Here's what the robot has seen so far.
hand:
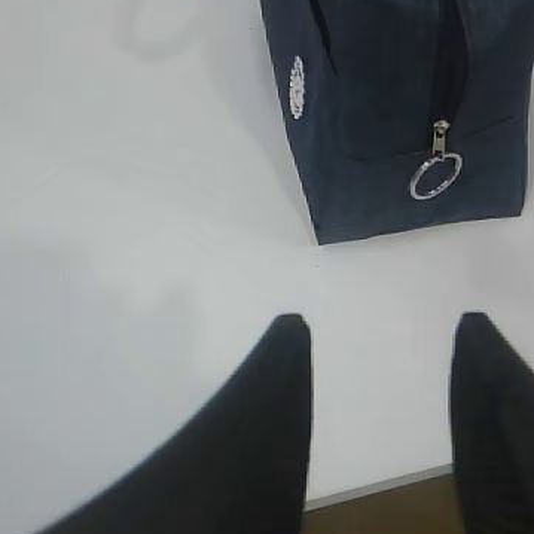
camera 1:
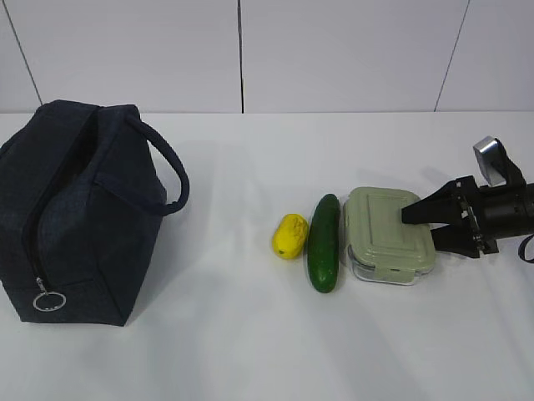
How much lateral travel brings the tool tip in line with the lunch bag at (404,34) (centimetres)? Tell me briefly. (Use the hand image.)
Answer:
Maybe 1.2 centimeters to the right.
